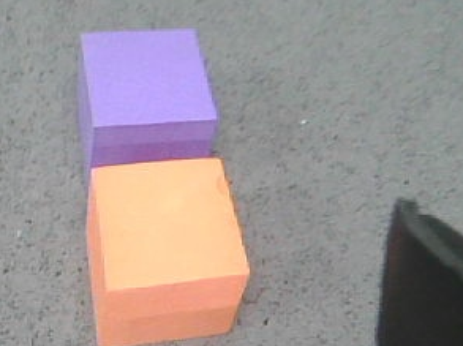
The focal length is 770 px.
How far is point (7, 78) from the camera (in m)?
0.447
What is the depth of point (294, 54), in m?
0.489
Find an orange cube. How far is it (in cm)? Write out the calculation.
Location: (168, 261)
Edges: (157, 162), (176, 338)
Apparent span = √((176 - 157)² + (338 - 162)²) = 177 px
Physical span ≈ 8.0 cm
Depth = focal length × physical span / apparent span = 770 × 8.0 / 177 = 34.8 cm
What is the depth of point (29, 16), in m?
0.481
